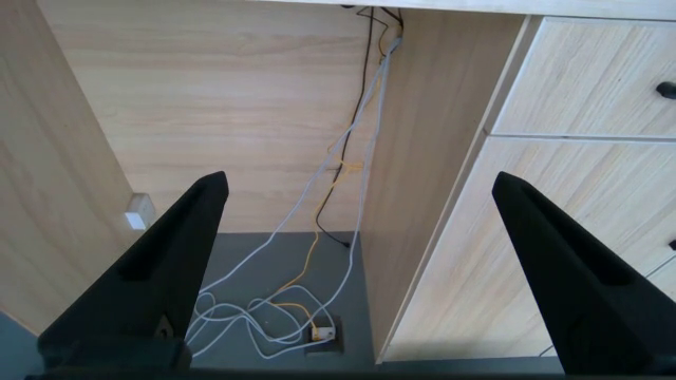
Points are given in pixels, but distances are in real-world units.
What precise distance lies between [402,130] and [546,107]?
37.5cm

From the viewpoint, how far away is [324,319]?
109.9cm

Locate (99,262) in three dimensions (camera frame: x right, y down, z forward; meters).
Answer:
(-0.641, 0.168, 0.965)

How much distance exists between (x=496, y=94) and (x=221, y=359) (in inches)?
39.32

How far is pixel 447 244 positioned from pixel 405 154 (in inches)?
9.09

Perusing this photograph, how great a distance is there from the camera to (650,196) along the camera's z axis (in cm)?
48.9

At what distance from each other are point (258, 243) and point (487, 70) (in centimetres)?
101.5

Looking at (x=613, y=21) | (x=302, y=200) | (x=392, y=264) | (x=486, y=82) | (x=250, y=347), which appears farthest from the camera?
(x=302, y=200)

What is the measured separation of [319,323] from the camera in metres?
1.093

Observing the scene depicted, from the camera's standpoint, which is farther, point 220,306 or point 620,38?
point 220,306

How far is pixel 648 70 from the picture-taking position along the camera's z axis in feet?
1.158

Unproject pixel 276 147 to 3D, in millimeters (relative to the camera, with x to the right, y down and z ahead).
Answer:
(-179, -148, 1026)

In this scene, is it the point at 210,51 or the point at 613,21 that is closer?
the point at 613,21

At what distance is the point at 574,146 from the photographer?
41.8 cm

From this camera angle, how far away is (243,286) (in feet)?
3.793

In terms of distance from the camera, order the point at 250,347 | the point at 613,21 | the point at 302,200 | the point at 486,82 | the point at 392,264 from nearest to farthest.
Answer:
the point at 613,21 → the point at 486,82 → the point at 392,264 → the point at 250,347 → the point at 302,200

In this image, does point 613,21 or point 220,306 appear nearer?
point 613,21

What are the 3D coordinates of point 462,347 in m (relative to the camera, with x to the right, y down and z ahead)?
(0.299, 0.361, 0.877)

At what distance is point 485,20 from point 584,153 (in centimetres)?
19.5

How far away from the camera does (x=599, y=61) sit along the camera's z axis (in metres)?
0.344

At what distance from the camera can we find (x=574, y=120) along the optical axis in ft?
1.285

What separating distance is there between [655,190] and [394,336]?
55.2 cm

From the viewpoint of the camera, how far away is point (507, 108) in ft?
1.241
